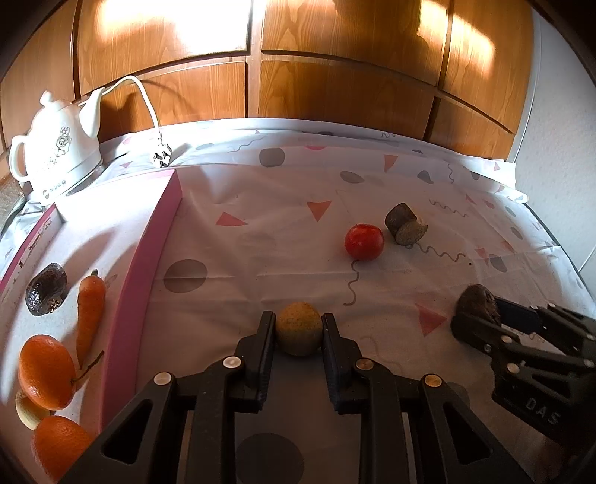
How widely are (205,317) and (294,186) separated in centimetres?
16.3

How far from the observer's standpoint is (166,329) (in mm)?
109

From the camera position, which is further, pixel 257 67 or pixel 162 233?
pixel 257 67

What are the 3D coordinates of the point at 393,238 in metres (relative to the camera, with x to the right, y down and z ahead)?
(0.087, -0.019, 0.190)

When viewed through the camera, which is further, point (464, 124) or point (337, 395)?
point (464, 124)

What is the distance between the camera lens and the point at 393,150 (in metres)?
0.350

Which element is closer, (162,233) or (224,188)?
(162,233)

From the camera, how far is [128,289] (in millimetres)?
93

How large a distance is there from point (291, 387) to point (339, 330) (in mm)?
42

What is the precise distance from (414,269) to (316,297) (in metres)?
0.087

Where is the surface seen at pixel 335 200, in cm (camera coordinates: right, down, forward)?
(3.9, -5.9, 22.1)

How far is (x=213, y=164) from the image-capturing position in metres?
0.233

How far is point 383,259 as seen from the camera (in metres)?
0.169

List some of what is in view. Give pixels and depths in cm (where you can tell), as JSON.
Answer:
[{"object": "carrot", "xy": [90, 311]}, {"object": "red tomato", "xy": [364, 241], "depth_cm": 15.3}, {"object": "brown cut chunk", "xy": [405, 223], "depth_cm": 17.1}, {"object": "white teapot-style kettle", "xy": [60, 149]}, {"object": "patterned tablecloth", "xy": [261, 242], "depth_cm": 16.6}, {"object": "yellowish round fruit", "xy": [299, 328], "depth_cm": 10.4}]

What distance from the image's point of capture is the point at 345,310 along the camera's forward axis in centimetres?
13.2

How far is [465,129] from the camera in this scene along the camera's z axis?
1.251ft

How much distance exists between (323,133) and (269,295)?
0.351 m

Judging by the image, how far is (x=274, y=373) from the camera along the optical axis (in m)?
0.102
